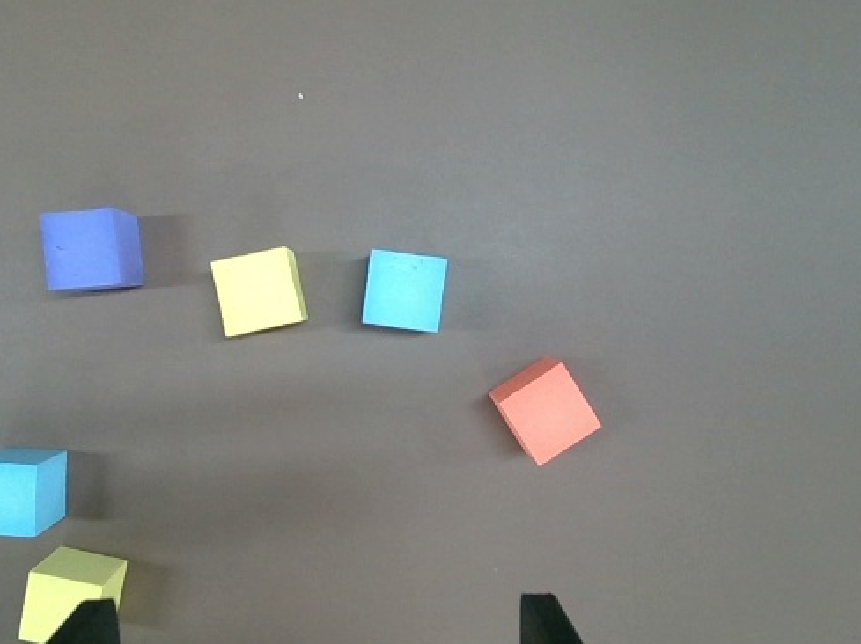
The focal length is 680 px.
Prompt: For someone opposite the camera, to bring the yellow block located at (257, 285) closer to the purple block located at (92, 247), should I say move it to your right or left?
Response: right

Prompt: Would the left-right distance between the yellow block located at (257, 285) and the purple block located at (92, 247) start shrinking if the yellow block located at (257, 285) rolled toward the left of the picture?
Response: yes

